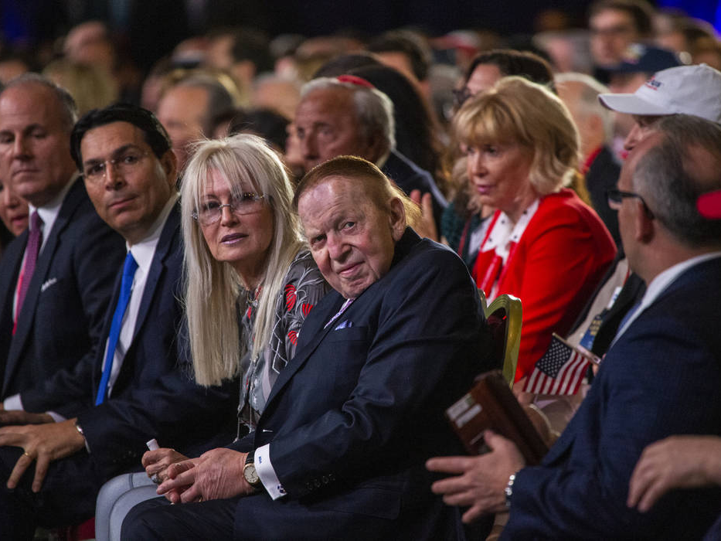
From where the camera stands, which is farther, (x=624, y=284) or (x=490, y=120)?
(x=490, y=120)

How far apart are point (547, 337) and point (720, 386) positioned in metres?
2.98

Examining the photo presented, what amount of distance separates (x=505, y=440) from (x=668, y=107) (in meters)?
2.27

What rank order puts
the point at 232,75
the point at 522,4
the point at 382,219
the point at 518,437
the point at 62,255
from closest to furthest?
1. the point at 518,437
2. the point at 382,219
3. the point at 62,255
4. the point at 232,75
5. the point at 522,4

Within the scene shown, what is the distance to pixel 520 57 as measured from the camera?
350 inches

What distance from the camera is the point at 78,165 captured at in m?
7.44

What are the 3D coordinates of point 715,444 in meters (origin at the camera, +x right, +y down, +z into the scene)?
(0.62, 0.30, 3.41)

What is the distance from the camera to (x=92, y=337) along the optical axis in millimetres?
7210

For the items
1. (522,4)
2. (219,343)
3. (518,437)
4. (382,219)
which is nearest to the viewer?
(518,437)

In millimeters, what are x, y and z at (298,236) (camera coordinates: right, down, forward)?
(-192, -104, 6054)

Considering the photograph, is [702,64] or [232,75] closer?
[702,64]

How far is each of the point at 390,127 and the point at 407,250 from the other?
336 cm

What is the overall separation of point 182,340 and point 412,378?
1.91 meters

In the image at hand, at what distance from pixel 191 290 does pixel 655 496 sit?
3033mm

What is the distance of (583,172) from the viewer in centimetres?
797

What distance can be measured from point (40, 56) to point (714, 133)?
19816mm

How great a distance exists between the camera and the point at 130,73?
2052 centimetres

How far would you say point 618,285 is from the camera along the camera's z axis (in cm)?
627

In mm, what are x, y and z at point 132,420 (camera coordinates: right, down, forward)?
(-736, 483, 6305)

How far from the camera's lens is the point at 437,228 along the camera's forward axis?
8.48 m

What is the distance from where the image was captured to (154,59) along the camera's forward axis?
77.8 feet

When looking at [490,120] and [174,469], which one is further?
[490,120]

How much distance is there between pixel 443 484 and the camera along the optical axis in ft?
13.5
